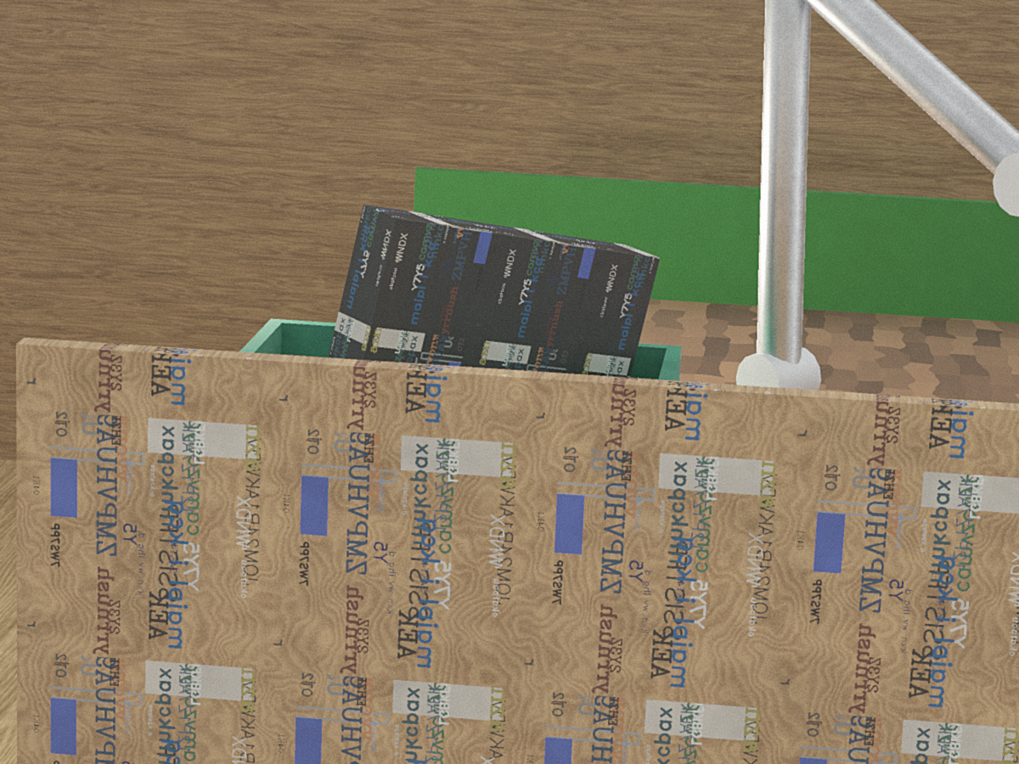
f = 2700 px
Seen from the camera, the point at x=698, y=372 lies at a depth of 343 cm.
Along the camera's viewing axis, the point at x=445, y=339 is 240 cm out.
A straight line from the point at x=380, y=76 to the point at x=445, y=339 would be 319 cm long.
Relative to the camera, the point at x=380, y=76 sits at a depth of 553 cm.
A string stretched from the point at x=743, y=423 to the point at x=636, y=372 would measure 74 cm.
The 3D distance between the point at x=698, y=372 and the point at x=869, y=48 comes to 98 cm.
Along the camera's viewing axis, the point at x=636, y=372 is 258 cm out.
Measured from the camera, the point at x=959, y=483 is 184 cm away.
